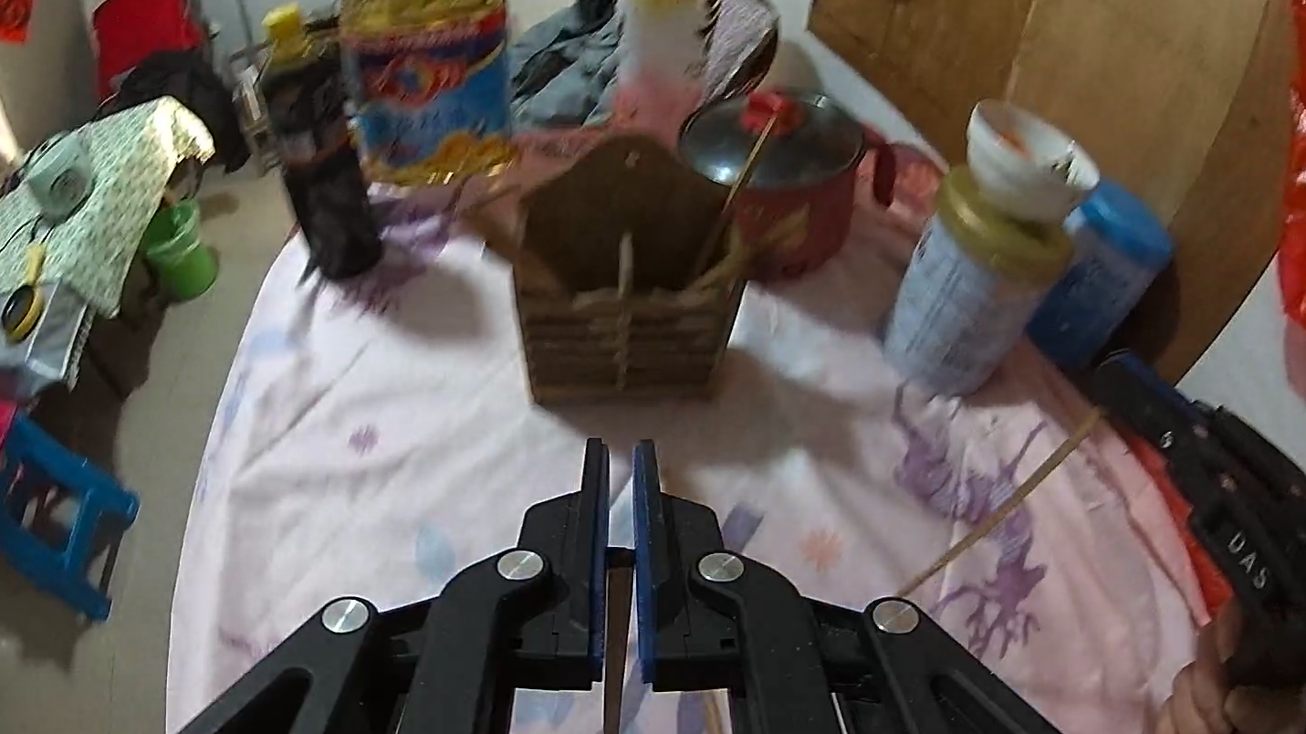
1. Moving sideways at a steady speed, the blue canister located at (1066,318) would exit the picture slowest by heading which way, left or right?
left
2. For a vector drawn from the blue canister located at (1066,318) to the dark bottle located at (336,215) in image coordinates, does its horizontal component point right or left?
left
